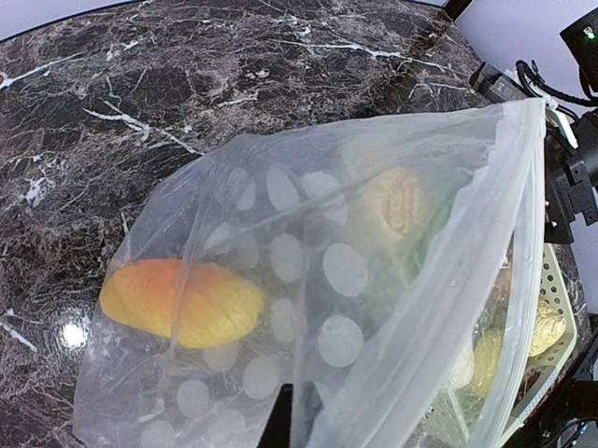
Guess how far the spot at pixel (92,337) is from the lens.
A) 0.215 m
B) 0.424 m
A
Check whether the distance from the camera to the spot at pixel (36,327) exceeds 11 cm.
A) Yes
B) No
A
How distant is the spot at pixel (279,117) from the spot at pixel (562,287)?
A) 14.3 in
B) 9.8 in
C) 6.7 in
A
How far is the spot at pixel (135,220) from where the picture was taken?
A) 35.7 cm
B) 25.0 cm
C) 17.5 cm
B
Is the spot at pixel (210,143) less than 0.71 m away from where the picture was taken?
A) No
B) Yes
B
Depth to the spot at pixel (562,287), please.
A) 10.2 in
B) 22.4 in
A
